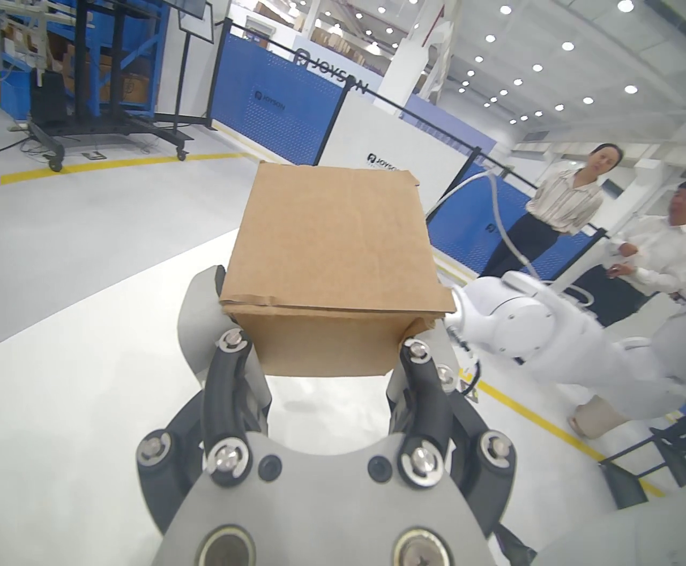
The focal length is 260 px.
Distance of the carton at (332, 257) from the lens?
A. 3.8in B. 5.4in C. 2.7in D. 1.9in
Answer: A
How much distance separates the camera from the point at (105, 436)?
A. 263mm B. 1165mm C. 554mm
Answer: A
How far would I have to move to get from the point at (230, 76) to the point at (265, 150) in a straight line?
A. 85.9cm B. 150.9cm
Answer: A
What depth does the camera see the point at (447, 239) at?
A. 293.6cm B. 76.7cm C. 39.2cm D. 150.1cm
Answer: A
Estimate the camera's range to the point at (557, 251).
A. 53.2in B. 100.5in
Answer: B
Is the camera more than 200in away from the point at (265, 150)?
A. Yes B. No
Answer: B
